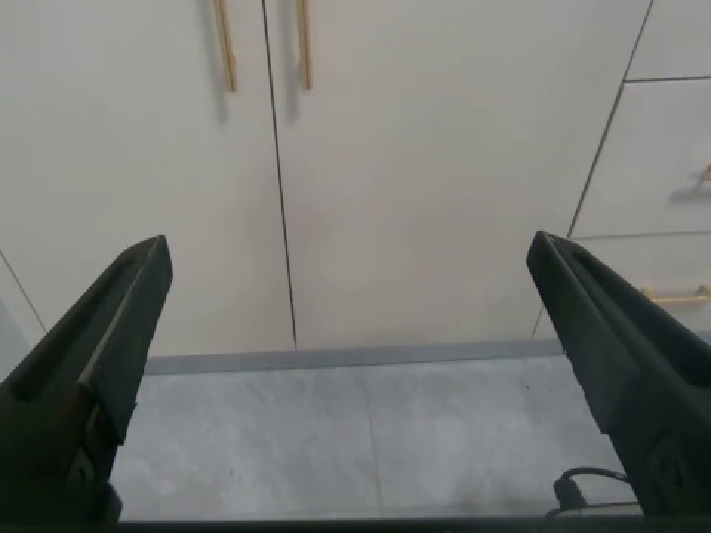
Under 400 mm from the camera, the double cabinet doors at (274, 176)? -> no
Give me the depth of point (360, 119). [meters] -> Close to 0.577 m.
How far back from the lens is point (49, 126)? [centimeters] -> The depth is 53.3 cm.
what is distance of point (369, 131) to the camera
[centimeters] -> 58.8 cm, roughly.
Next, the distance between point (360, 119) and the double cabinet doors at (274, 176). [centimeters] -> Straight line: 12.9 cm.
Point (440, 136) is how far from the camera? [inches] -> Maybe 23.8 in.
